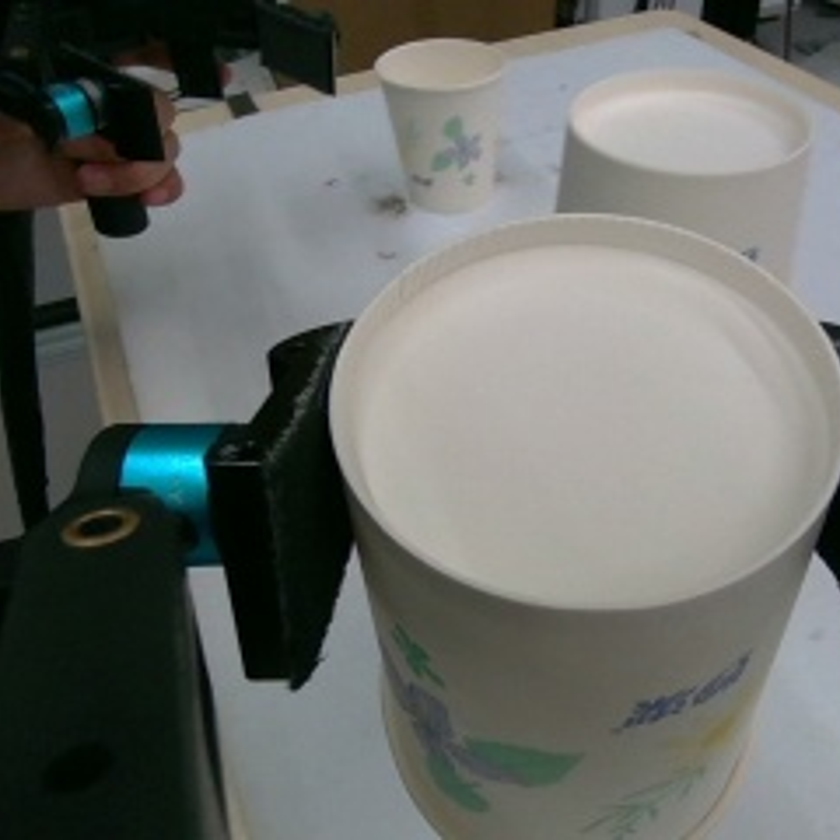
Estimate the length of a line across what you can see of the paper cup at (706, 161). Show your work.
Real size ≈ 5.2 cm
Endpoints: (568, 119), (802, 191)
Apparent size = √((802 − 568)² + (191 − 119)²) = 245 px
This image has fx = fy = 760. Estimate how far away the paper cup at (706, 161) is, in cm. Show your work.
Distance from the camera = focal length × real size / apparent size = 760 × 5.2 / 245 = 16.1 cm
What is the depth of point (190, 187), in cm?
49.5
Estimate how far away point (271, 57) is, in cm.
28.8
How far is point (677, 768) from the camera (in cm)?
9.6
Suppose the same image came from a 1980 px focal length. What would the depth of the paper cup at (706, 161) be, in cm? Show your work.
Distance from the camera = focal length × real size / apparent size = 1980 × 5.2 / 245 = 42.0 cm
